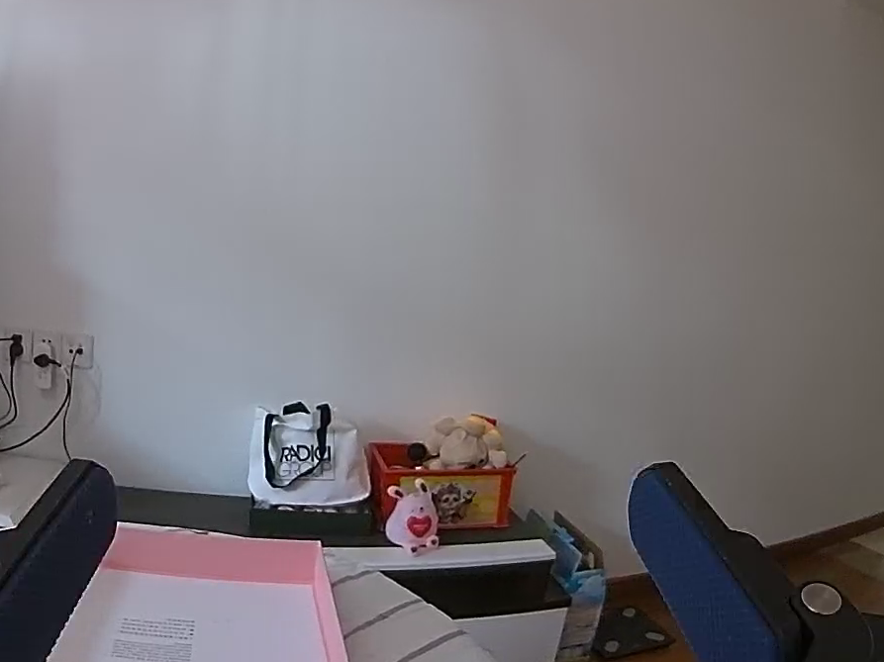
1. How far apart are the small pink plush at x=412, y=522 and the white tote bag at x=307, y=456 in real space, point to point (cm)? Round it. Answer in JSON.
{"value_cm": 31}
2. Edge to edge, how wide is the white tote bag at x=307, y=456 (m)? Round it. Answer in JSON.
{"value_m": 0.29}
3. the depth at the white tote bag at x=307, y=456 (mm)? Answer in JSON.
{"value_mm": 1476}
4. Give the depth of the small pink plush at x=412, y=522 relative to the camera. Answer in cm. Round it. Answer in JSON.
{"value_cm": 136}
